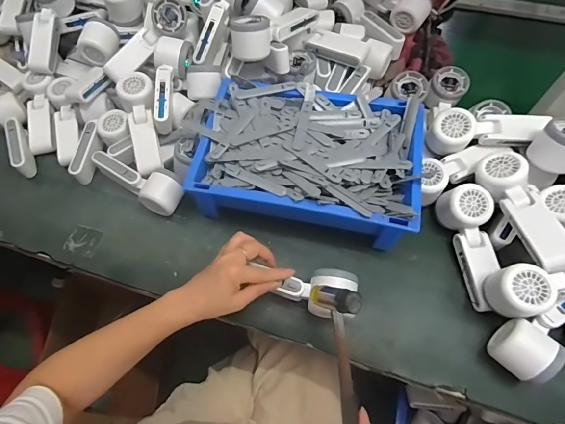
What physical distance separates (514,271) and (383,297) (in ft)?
0.488

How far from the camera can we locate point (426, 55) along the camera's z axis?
27.40 inches

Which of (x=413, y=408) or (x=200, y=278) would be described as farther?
(x=413, y=408)

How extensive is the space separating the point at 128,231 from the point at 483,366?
20.27 inches

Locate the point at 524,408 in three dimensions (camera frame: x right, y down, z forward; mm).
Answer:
(282, 231, 462)

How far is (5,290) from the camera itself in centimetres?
113.7

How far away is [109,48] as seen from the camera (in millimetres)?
597

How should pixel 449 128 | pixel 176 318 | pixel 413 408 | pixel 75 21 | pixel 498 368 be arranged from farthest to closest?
pixel 413 408 → pixel 75 21 → pixel 449 128 → pixel 498 368 → pixel 176 318

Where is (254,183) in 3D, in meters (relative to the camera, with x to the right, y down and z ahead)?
(-0.040, -0.038, 0.495)

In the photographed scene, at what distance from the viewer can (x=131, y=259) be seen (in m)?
0.527

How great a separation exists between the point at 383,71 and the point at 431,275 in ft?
1.161

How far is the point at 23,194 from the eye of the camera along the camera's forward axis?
575 mm

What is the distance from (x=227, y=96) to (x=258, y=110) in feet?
0.204

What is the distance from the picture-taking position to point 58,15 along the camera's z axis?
2.057 ft

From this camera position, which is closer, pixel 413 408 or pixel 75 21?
pixel 75 21

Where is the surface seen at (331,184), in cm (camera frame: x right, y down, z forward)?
(6.3, -3.6, 49.0)

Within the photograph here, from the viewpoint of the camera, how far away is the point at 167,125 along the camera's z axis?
582mm

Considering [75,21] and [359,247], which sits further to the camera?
[75,21]

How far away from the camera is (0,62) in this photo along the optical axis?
68.7 centimetres

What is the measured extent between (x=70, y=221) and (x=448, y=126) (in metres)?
0.584

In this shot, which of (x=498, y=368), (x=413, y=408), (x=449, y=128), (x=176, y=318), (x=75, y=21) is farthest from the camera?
(x=413, y=408)

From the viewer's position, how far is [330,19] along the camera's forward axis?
683 mm

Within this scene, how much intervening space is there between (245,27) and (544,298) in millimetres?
525
